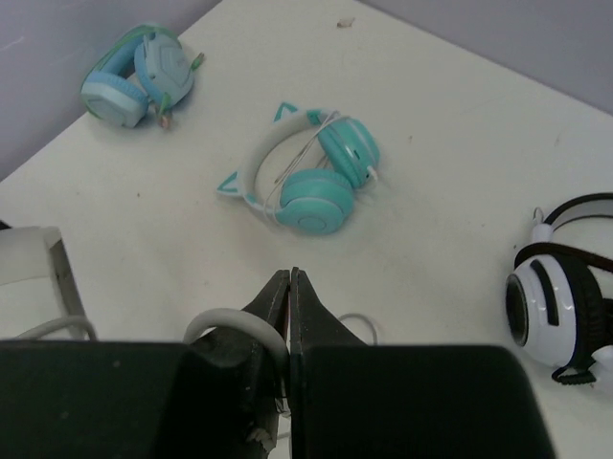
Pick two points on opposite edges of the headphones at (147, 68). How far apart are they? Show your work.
Actual span ≈ 17.6 cm
Edges: (113, 123), (170, 32)
Span in the image = √((170 - 113)² + (123 - 32)²) = 107 px
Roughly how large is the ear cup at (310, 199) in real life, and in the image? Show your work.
Actual span ≈ 8.4 cm
Edges: (281, 194), (352, 207)
Span in the image = √((352 - 281)² + (207 - 194)²) = 72 px
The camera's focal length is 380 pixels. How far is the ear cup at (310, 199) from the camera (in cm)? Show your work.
Depth = focal length × actual span / span in the image = 380 × 8.4 / 72 = 44.3 cm
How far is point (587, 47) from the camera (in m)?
0.418
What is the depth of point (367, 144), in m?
0.435
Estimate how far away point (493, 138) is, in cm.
47.4
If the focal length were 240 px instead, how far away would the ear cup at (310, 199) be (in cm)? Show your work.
Depth = focal length × actual span / span in the image = 240 × 8.4 / 72 = 28.0 cm
